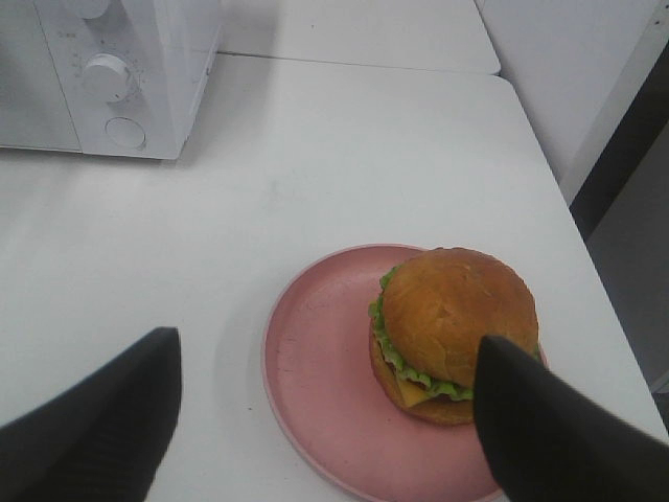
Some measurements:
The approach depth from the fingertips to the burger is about 15 cm.
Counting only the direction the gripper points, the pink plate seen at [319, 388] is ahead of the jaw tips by 20 cm.
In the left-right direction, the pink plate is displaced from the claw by 1 cm left.
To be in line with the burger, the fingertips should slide 6 cm right.
